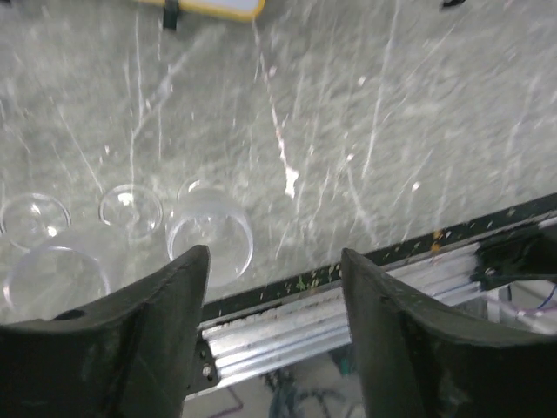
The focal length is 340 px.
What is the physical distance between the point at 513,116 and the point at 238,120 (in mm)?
390

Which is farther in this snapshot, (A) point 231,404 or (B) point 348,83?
(A) point 231,404

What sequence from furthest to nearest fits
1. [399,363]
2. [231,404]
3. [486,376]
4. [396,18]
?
[231,404], [396,18], [399,363], [486,376]

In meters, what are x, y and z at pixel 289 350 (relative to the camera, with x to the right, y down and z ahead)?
(0.016, 0.194, 0.474)

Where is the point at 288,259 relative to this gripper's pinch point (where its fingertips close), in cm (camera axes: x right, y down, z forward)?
(1.3, 4.4, 29.7)

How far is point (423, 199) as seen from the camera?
0.472 metres

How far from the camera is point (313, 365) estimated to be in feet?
1.668

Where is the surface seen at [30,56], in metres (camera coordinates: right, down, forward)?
(-0.249, -0.156, 0.339)

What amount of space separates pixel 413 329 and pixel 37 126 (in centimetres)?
41.2

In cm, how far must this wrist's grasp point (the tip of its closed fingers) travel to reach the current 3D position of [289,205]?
28.3

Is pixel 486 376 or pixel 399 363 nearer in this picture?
pixel 486 376

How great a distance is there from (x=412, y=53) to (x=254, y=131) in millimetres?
224

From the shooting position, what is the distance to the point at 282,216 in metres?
0.432

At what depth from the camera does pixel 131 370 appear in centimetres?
7.4

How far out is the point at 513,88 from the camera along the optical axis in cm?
46.7

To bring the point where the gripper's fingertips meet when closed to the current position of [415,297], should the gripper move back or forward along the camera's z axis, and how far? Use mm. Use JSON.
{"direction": "back", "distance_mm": 48}

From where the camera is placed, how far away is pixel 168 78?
37.1cm

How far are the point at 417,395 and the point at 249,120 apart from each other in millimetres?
364

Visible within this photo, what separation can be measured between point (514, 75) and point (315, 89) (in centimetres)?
28.9

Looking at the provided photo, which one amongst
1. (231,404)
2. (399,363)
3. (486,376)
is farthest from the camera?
(231,404)

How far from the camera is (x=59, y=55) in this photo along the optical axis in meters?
0.344

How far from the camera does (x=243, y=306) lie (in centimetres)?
44.9

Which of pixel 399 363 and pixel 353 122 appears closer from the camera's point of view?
pixel 399 363

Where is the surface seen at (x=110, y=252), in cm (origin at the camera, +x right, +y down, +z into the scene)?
(-19.3, 4.8, 39.3)

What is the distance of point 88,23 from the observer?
344 millimetres

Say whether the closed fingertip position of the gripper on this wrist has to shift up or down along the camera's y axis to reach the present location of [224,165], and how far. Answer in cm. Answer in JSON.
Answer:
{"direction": "up", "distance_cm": 7.3}

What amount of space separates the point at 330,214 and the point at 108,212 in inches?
10.56
